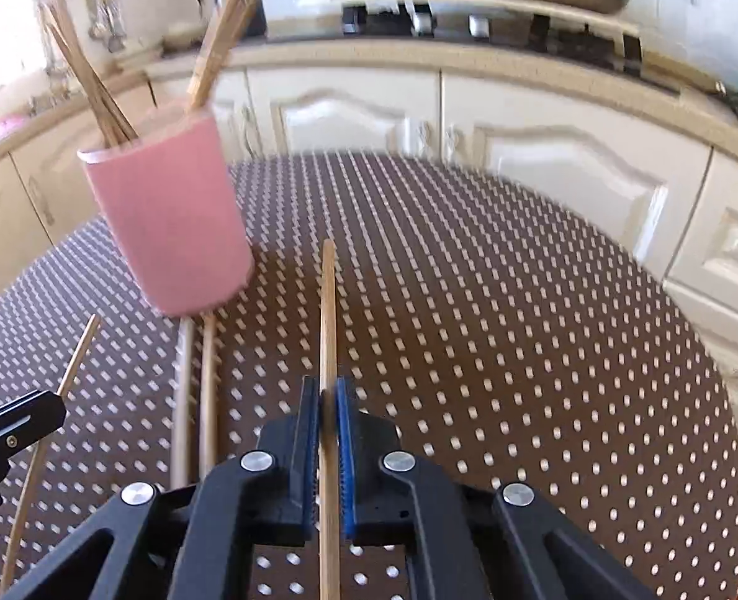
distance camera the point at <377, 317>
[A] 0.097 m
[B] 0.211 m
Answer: [B] 0.211 m
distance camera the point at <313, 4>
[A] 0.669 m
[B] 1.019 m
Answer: [B] 1.019 m
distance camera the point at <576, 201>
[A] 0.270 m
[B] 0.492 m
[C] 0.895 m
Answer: [B] 0.492 m
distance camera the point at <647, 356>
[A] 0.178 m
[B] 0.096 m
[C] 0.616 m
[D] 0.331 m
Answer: [A] 0.178 m
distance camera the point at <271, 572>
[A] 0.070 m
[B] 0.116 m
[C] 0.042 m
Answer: [B] 0.116 m
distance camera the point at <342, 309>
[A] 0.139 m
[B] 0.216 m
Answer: [B] 0.216 m
